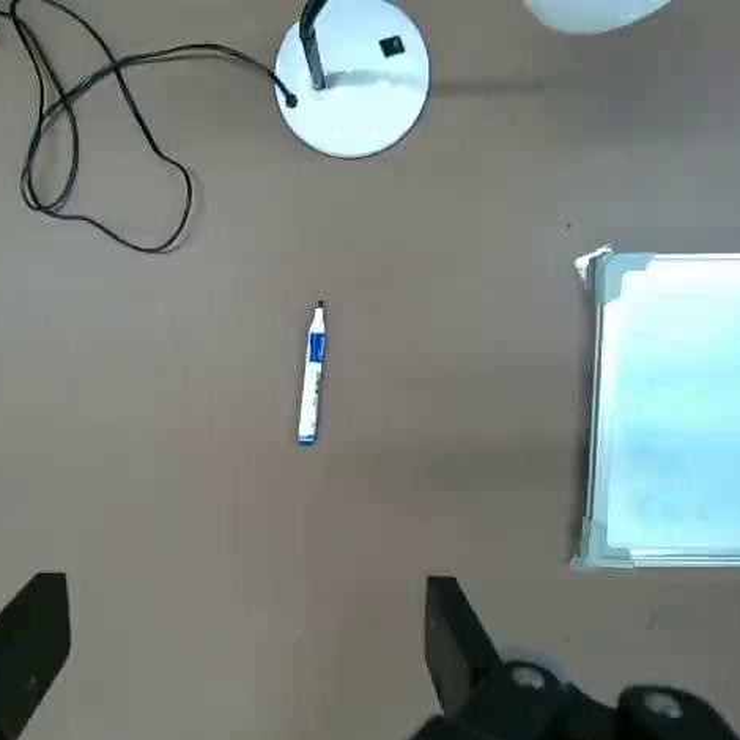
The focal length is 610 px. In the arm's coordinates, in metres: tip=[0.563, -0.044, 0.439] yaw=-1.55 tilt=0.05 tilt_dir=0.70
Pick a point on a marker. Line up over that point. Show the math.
Marker: pixel (312, 373)
Where the gripper would land: (296, 399)
Offset right in the image ≈ 0.016 m
Offset up in the image ≈ 0.025 m
Image right, in the arm's axes = (cos(yaw), sin(yaw)) = (cos(-1.55), sin(-1.55)) = (0.021, -1.000)
Image up, in the arm's axes = (-sin(yaw), cos(yaw)) = (1.000, 0.021)
Move = offset right × image right + offset up × image up = 0.016 × (0.021, -1.000) + 0.025 × (1.000, 0.021) = (0.025, -0.015) m
New position = tip + move = (0.563, -0.044) + (0.025, -0.015) = (0.588, -0.059) m
Length of the move = √(0.025² + (-0.015)²) = 0.029 m
Lined up already (within 0.02 m)? 0.029 ≥ 0.02, so no
